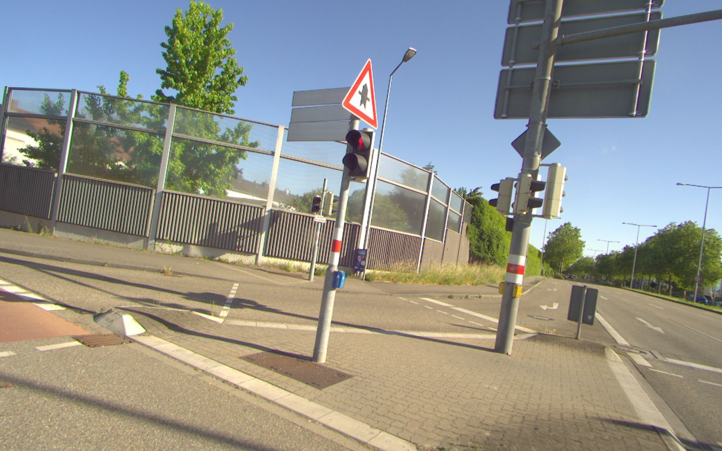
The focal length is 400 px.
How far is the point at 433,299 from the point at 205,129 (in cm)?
1273

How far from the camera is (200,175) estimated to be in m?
17.4

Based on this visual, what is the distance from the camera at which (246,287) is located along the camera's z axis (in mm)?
11071

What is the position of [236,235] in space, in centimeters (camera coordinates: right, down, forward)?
(-474, 37, 1499)

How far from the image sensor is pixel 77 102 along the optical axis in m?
15.2

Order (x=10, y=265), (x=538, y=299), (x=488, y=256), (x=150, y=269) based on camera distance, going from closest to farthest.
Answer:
(x=10, y=265), (x=150, y=269), (x=538, y=299), (x=488, y=256)

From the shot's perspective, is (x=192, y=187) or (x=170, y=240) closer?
(x=170, y=240)

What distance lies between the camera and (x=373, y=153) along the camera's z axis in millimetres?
4792

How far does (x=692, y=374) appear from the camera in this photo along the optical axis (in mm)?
7366

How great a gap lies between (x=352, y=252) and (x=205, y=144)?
697 centimetres

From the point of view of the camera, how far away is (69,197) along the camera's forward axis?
14.9m

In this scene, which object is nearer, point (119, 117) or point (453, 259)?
point (119, 117)

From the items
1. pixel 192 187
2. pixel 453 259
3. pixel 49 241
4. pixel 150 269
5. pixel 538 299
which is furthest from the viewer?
pixel 453 259

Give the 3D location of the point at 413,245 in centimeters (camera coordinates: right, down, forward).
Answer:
(249, 94, 1878)

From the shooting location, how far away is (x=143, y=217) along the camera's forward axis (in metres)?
14.6

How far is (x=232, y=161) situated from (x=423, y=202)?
9.11 meters

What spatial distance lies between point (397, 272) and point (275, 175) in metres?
6.32

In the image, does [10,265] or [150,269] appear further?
[150,269]

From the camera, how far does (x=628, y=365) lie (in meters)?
7.28

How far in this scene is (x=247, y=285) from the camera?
37.8 ft

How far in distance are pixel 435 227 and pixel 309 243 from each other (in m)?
8.45

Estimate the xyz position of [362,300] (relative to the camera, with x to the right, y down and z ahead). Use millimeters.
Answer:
(46, 2091, 11345)

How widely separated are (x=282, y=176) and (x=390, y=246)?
5614 mm
